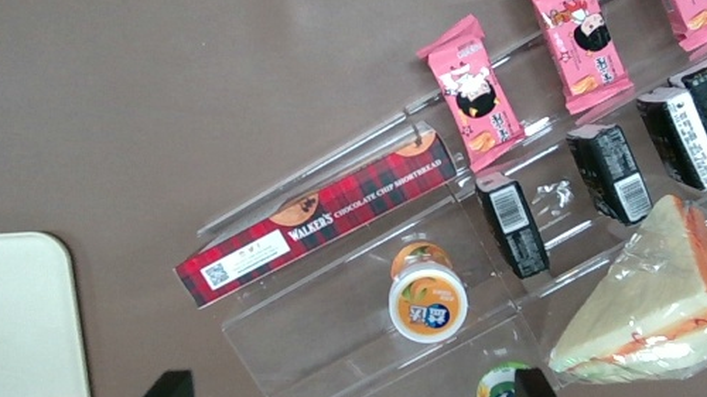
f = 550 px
What's the spacing between the jaw tips and the sandwich located at (672, 310)? -> roughly 8.9 in
